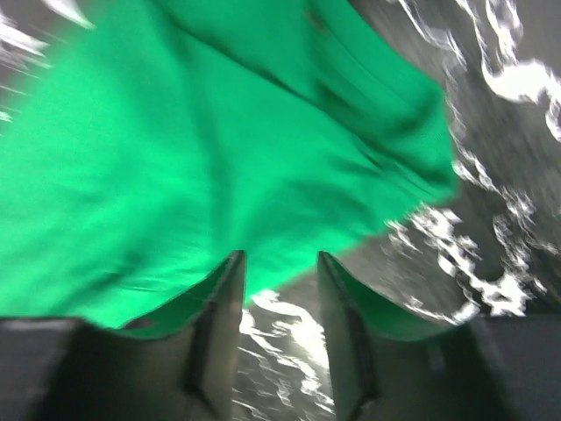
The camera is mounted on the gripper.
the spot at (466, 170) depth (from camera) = 21.1 centimetres
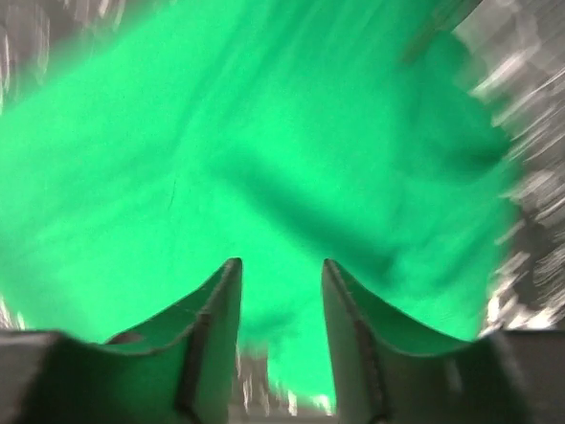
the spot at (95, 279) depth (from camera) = 41.5 centimetres
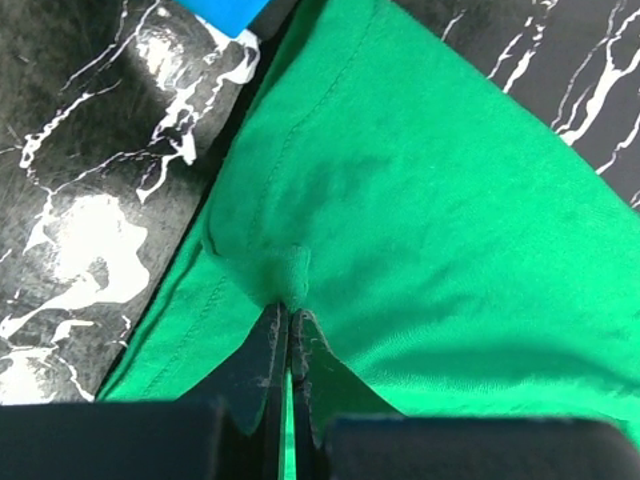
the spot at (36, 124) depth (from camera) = 13.3 centimetres
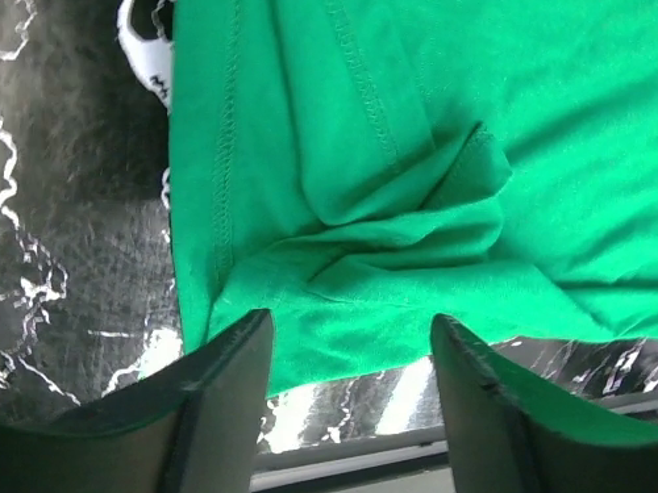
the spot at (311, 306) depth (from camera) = 18.4 centimetres
